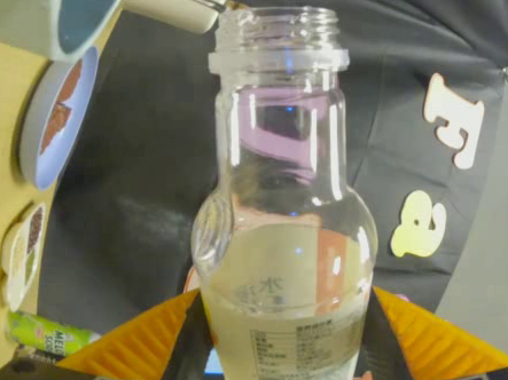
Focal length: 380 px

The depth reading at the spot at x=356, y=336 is 12.4 cm.
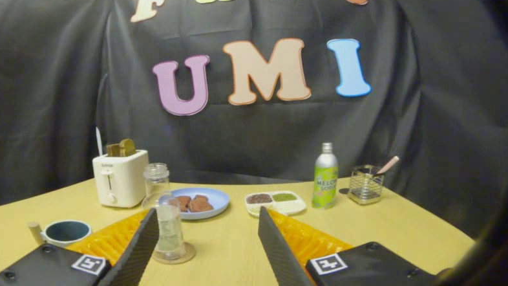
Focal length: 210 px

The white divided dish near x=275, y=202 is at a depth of 54.8 cm.
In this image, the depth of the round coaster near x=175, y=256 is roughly 30.5 cm.
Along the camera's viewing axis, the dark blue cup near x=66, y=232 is 21.2 cm out.
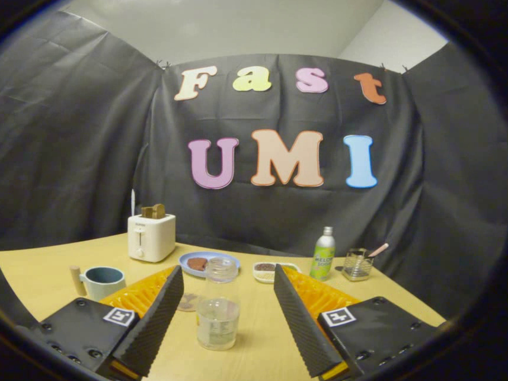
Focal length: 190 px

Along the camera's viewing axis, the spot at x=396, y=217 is 71.9 cm out.
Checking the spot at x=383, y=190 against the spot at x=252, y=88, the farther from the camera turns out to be the spot at x=252, y=88.
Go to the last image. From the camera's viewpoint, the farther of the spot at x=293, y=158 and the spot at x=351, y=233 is the spot at x=293, y=158.
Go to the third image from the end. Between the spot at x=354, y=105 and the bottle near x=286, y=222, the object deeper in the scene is the spot at x=354, y=105.
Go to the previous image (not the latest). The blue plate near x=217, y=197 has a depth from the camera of 57.7 cm.
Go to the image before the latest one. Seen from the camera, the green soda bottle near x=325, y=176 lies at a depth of 48.9 cm.
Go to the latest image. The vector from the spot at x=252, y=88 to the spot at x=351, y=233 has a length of 107.0 cm.
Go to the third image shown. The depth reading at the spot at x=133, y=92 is 99.5 cm.
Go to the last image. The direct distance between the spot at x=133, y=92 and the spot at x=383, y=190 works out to 164.5 cm.
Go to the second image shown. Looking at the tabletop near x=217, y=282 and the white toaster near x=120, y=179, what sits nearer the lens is the tabletop.
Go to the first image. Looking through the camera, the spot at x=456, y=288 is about 149.5 cm away.
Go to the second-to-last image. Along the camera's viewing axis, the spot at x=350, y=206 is 50.3 cm out.
